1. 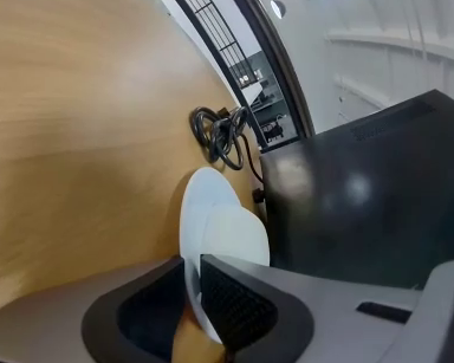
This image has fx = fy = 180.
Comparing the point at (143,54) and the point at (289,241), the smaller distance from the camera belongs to the point at (143,54).
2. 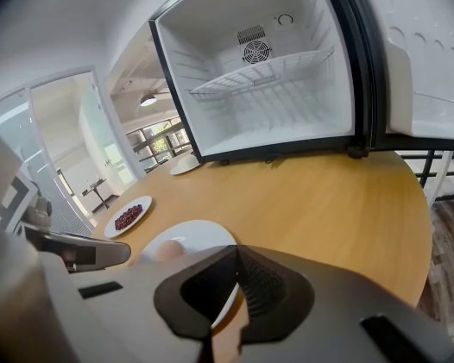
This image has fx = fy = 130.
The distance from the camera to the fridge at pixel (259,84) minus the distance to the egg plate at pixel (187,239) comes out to 19.7 centimeters.
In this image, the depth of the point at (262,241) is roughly 13.7 centimeters.
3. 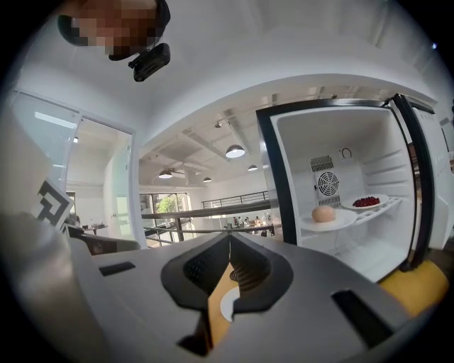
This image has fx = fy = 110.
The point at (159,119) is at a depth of 141.0 centimeters.
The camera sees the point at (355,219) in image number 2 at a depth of 10.7 centimeters.
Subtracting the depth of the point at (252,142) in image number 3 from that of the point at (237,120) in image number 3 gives -146.7 centimeters.
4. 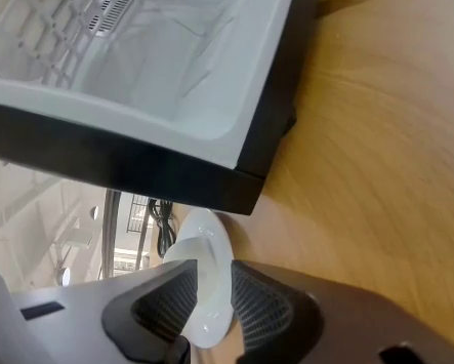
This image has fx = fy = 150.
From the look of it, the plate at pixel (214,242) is 13.6 centimeters from the camera.
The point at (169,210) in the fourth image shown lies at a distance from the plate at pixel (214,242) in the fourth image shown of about 20.2 centimeters.
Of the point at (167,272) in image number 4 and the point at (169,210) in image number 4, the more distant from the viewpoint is the point at (169,210) in image number 4.
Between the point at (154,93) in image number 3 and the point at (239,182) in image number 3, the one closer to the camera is the point at (154,93) in image number 3.
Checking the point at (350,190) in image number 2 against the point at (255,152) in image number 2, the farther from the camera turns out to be the point at (255,152) in image number 2.
